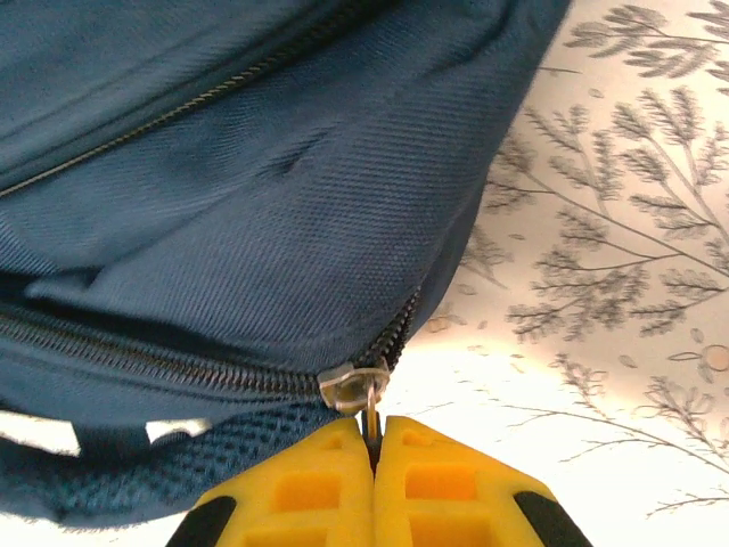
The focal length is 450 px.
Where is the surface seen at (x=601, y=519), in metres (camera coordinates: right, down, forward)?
(0.082, 0.086, 0.153)

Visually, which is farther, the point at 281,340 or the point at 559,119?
the point at 559,119

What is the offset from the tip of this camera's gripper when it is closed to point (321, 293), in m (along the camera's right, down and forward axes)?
(-0.013, -0.031, 0.017)

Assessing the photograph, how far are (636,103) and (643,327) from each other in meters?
0.081

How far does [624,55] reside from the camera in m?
0.163

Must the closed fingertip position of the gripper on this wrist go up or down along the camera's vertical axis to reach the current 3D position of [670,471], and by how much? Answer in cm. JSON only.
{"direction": "down", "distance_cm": 3.2}

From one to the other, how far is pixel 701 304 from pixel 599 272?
0.034 m

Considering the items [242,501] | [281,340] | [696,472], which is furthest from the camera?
[696,472]

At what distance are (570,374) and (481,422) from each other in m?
0.036

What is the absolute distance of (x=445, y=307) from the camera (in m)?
0.170

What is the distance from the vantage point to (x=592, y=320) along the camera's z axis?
0.158 meters

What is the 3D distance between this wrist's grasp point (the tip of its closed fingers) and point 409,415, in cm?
8.2

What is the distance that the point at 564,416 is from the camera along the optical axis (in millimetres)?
158

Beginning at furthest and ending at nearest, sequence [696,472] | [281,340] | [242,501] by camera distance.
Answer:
[696,472], [281,340], [242,501]

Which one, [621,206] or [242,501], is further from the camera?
[621,206]

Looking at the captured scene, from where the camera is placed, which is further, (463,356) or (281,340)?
(463,356)

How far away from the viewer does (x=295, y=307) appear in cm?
11.0

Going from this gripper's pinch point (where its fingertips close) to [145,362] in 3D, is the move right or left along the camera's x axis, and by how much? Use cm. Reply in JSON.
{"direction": "left", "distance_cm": 5.9}

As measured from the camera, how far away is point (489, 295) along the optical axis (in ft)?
0.547

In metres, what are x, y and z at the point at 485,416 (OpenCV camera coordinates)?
(0.044, 0.053, 0.164)

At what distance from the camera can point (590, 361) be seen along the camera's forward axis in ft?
0.517

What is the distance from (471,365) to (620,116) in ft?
0.350

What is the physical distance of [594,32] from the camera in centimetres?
16.6

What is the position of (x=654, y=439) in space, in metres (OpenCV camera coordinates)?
(0.099, 0.057, 0.151)

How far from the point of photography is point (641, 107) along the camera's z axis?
16.0 cm

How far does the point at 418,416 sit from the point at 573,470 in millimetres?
57
